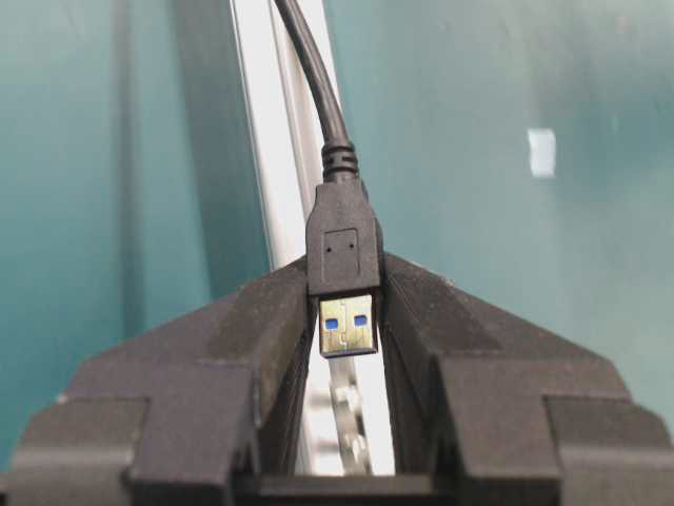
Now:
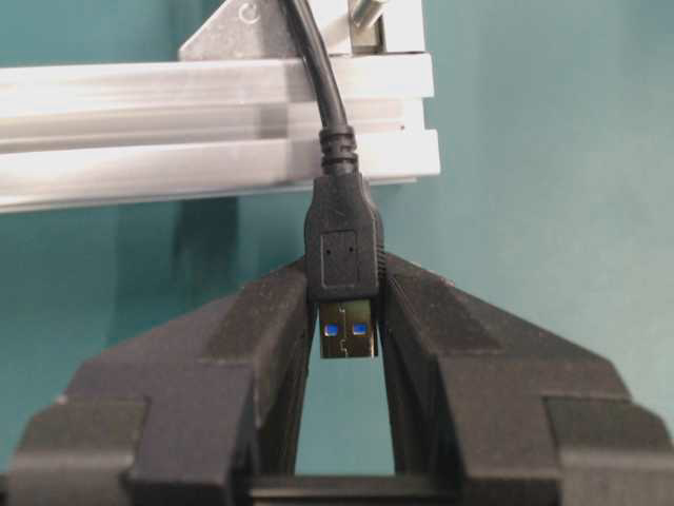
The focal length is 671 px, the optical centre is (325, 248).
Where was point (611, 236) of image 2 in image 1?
out of view
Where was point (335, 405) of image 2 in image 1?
out of view
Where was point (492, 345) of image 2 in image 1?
on the gripper
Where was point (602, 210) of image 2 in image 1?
out of view
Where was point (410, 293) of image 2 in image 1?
on the gripper
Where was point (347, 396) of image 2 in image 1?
out of view
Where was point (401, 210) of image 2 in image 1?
out of view
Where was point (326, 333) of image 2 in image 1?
moved
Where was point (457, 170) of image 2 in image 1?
out of view
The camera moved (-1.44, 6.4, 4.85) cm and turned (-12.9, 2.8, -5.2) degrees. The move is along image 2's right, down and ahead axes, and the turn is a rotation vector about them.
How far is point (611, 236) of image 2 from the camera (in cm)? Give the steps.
In image 1: out of view, so can't triangulate
Depth ≈ 19.9 cm
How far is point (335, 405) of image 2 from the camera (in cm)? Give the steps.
In image 1: out of view, so can't triangulate
Depth ≈ 18.5 cm
